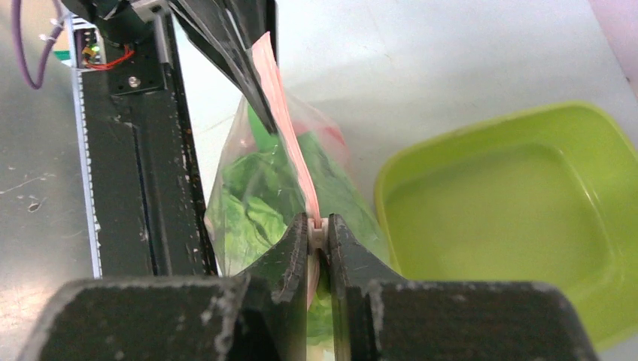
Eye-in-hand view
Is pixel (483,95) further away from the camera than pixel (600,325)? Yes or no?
yes
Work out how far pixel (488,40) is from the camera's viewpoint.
~0.53 m
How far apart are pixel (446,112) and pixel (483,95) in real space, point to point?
~0.07 m
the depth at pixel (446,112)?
~0.49 m
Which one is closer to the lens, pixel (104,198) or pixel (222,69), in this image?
pixel (222,69)
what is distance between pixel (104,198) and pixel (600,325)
~0.62 m
